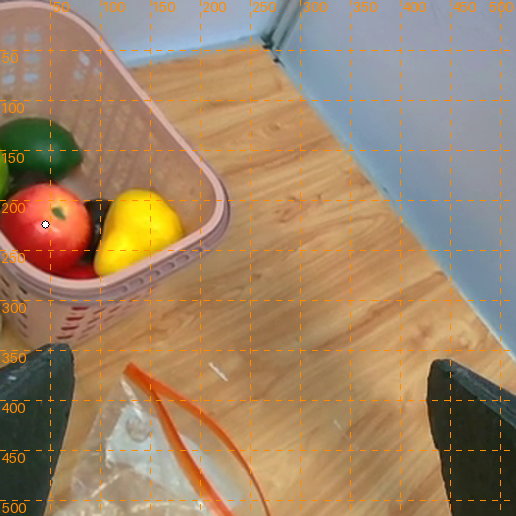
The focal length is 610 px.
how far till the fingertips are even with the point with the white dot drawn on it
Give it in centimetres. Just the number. 28.5
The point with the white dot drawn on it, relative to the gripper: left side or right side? left
